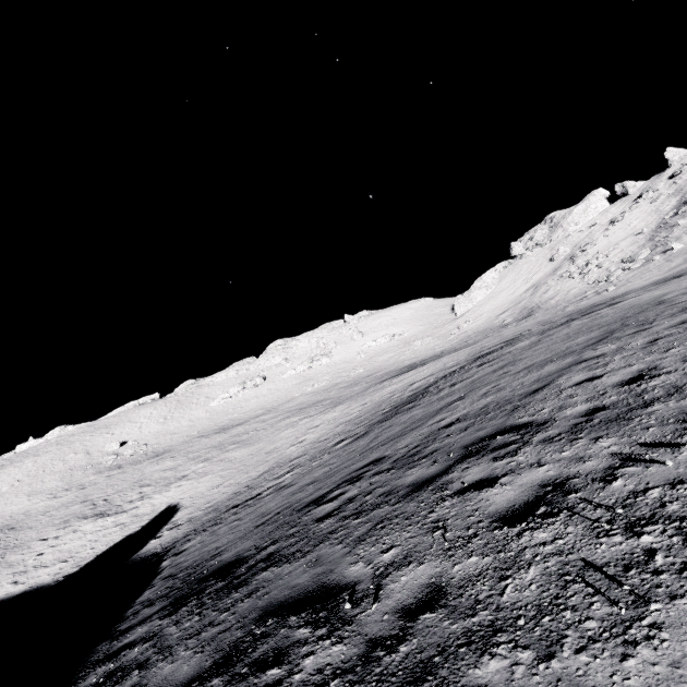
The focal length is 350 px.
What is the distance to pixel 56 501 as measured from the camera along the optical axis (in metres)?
42.6

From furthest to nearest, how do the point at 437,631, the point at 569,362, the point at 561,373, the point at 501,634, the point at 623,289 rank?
the point at 623,289
the point at 569,362
the point at 561,373
the point at 437,631
the point at 501,634

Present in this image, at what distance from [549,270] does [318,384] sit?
44141 mm

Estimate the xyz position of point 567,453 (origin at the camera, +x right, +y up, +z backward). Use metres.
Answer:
(2.72, -1.34, -4.25)

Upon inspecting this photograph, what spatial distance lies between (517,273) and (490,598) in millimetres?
74151

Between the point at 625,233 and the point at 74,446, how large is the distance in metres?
93.2

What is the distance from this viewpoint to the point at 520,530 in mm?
3184

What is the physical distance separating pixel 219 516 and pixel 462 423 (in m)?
15.7

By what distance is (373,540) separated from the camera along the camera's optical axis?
14.1 feet

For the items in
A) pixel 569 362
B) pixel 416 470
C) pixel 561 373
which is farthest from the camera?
pixel 569 362

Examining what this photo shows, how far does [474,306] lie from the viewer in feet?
228

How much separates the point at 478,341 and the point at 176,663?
142 feet

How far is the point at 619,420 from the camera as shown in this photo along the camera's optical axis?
4.56 metres

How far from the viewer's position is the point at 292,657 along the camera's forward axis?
2.87 metres

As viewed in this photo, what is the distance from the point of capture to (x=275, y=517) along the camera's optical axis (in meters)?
9.63

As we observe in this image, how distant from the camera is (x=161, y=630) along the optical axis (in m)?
5.12

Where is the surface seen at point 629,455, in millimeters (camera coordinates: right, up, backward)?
(2941, -1155, -3593)

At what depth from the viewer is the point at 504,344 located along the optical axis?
2389 cm

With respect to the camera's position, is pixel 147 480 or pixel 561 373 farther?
pixel 147 480

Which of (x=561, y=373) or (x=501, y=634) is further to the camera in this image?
(x=561, y=373)

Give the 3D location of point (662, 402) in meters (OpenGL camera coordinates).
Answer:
(4.16, -0.78, -4.56)

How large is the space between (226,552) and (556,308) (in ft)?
148
